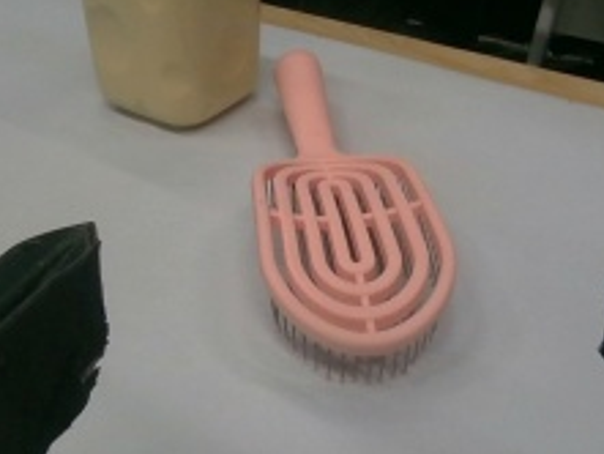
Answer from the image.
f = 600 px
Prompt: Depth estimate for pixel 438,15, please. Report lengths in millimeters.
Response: 1835 mm

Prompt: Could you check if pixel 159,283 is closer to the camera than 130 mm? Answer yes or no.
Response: no

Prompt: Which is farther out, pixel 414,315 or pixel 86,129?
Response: pixel 86,129

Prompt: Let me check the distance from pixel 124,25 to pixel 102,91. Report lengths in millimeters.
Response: 58 mm

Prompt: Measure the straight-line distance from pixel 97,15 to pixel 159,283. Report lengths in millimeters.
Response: 170 mm

